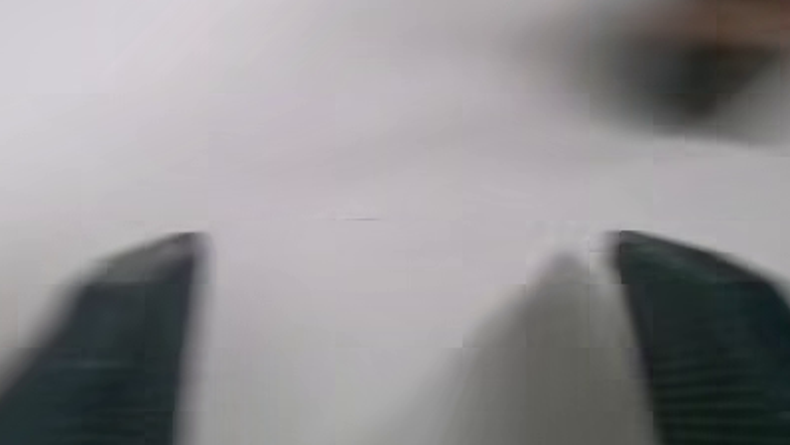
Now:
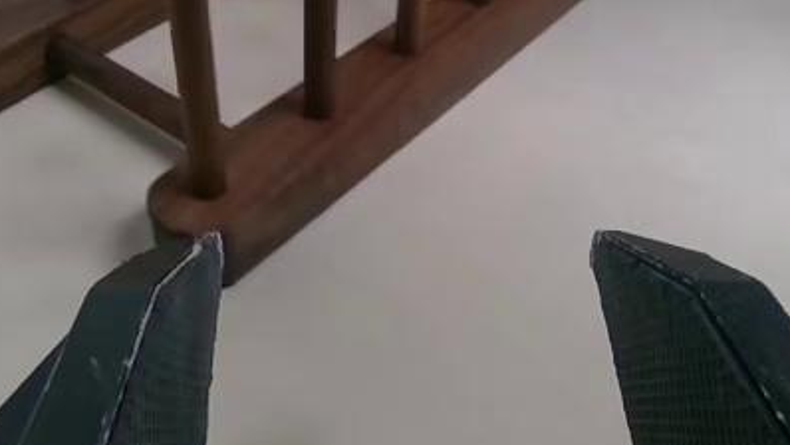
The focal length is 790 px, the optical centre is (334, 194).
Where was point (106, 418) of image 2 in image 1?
on the gripper
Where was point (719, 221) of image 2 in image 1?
out of view
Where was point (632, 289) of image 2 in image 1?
on the gripper
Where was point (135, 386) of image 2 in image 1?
on the gripper
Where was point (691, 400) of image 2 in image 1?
on the gripper
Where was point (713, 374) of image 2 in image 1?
on the gripper
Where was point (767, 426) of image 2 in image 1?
on the gripper
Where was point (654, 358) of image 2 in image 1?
on the gripper
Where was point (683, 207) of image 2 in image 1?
out of view
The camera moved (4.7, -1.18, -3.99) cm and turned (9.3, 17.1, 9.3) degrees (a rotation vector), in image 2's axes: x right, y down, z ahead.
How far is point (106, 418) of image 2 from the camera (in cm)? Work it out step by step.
In image 1: it moves with the camera, so can't triangulate
Estimated depth ≈ 6.4 cm
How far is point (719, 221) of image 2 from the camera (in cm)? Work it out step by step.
In image 1: out of view, so can't triangulate
Estimated depth ≈ 19.1 cm
